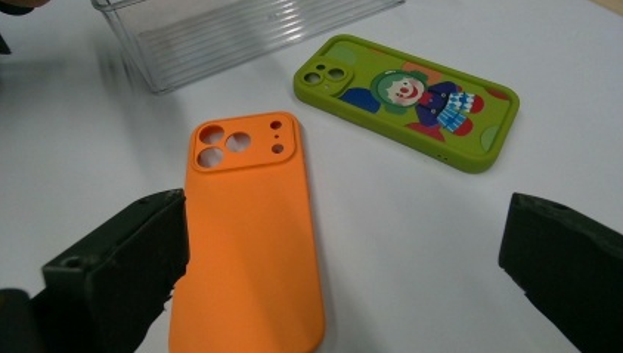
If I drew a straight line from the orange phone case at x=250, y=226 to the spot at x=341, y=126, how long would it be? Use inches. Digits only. 3.9
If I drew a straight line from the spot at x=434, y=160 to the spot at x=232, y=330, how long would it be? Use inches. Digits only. 6.2
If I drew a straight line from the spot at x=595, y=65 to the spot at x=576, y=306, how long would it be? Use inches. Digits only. 10.6
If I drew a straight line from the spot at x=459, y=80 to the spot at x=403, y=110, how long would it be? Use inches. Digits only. 2.1
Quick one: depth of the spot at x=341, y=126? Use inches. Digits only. 9.1
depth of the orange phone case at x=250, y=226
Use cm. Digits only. 18.0
